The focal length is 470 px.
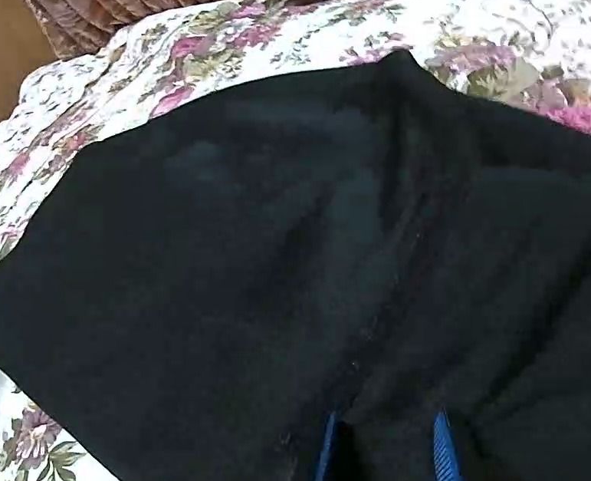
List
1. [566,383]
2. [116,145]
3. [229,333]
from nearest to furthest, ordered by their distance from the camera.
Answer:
[566,383], [229,333], [116,145]

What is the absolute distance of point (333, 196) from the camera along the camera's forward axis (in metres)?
0.207

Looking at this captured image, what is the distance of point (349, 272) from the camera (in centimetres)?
18.1

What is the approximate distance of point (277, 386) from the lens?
0.539 ft

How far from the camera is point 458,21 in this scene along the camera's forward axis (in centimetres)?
35.3

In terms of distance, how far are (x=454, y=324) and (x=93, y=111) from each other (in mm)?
558

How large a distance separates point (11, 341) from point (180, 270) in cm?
14.4

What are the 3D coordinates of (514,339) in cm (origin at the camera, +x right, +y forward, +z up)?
(6.4, 12.5, -2.8)

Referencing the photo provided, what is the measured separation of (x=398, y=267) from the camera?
0.555 feet

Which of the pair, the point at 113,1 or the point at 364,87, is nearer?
the point at 364,87

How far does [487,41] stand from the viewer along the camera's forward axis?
0.311 metres

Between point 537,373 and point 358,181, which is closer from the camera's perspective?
point 537,373

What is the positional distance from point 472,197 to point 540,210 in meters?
0.028

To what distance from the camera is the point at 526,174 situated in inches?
6.35

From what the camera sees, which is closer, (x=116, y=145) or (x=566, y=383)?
(x=566, y=383)

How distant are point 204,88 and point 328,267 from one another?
1.010 feet

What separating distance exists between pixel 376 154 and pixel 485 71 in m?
0.133

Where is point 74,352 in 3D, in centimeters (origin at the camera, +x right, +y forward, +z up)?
(-12.0, 22.9, -5.5)

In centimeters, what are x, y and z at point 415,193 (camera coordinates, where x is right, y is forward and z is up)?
(4.8, 18.7, 1.9)

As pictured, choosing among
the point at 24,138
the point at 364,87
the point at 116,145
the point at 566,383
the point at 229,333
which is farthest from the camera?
the point at 24,138

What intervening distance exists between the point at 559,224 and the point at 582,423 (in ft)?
0.223

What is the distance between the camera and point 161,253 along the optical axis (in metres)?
0.242

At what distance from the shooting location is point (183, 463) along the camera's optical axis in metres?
0.164
